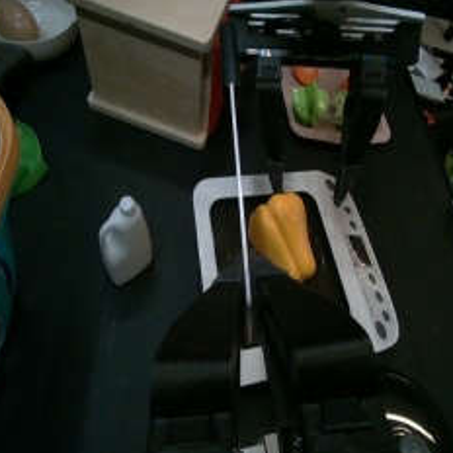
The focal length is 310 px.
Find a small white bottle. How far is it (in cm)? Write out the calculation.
Location: (123, 239)
Edges: (100, 247), (146, 233)
Apparent span = sqrt((146 - 100)**2 + (247 - 233)**2) = 48 px
Physical span ~ 3.7 cm
Distance from the camera = focal length * physical span / apparent span = 310 * 3.7 / 48 = 23.9 cm
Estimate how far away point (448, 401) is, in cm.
26.5
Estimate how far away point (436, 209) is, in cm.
36.2
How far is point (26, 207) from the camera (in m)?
0.291
